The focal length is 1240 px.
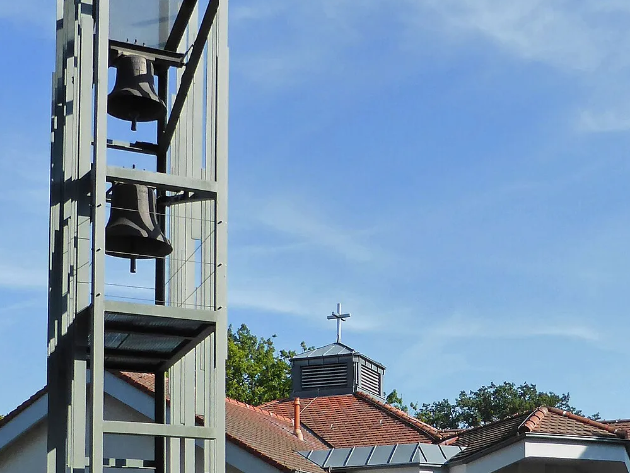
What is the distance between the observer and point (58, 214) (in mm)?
14435

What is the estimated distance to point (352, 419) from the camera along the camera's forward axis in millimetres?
27924

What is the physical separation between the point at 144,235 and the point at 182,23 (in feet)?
9.73

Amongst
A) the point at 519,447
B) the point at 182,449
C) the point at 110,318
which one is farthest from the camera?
the point at 519,447

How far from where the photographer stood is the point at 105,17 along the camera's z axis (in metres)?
13.2

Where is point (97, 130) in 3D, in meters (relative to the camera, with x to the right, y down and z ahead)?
(-2.23, -1.09, 12.79)

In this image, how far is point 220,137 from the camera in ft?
45.1

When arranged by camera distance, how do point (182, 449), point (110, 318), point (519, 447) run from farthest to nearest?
point (519, 447), point (182, 449), point (110, 318)

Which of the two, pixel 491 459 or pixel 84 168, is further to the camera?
pixel 491 459

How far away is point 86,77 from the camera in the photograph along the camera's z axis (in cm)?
1333

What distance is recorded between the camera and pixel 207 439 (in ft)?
43.7

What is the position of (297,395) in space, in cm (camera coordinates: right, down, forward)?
(-43, 395, 3061)

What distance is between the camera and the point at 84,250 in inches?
529

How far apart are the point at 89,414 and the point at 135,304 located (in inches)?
65.7

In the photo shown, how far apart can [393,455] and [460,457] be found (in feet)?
4.18

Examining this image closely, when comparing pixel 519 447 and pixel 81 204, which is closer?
pixel 81 204

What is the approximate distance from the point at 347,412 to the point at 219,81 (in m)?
15.8

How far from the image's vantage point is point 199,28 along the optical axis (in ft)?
47.9

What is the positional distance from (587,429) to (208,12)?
12952mm

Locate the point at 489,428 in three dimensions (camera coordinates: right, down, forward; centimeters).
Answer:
(363, 399, 2550)

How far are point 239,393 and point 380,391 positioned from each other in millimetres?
18315

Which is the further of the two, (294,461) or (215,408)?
(294,461)

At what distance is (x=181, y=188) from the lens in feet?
43.6
